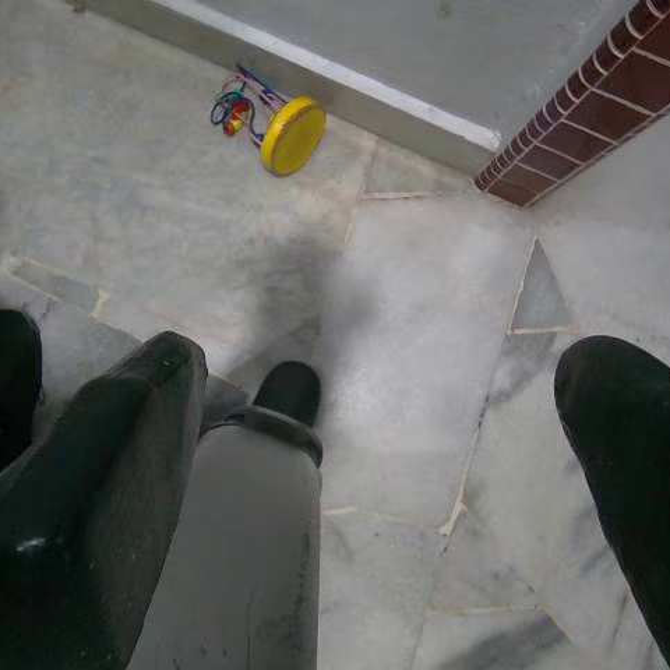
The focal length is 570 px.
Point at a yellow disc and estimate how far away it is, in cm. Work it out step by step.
Position in the image: (295, 131)
Edge pixels: (273, 173), (311, 98)
Apparent size = sqrt((311 - 273)**2 + (173 - 98)**2) = 84 px
Actual size ~ 8.5 cm
Distance = focal length * actual size / apparent size = 570 * 8.5 / 84 = 57.7 cm
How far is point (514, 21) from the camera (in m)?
0.40
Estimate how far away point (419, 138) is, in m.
0.61
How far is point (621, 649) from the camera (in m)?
0.63
